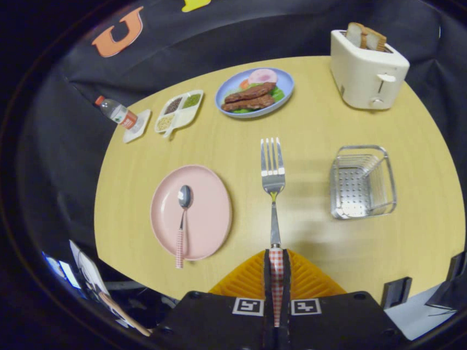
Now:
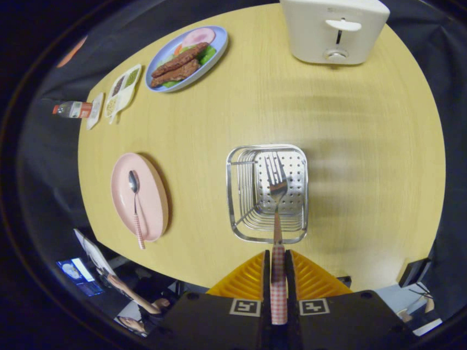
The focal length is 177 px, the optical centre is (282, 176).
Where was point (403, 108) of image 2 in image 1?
[420, 138]
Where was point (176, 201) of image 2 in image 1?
[238, 220]
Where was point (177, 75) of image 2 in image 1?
[256, 104]
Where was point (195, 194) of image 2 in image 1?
[265, 210]
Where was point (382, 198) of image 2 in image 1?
[421, 202]
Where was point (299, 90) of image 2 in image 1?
[353, 128]
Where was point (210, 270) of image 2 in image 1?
hidden
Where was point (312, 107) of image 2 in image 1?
[364, 140]
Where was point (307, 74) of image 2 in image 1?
[356, 117]
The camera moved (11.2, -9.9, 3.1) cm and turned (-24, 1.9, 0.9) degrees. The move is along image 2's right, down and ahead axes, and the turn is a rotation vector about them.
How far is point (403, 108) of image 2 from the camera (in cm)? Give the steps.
Same point in image 1: (420, 138)
Lens distortion: too large to triangulate
Depth: about 21.6 cm
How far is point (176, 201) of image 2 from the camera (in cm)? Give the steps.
Same point in image 1: (238, 220)
Lens distortion: too large to triangulate
Depth: about 29.1 cm
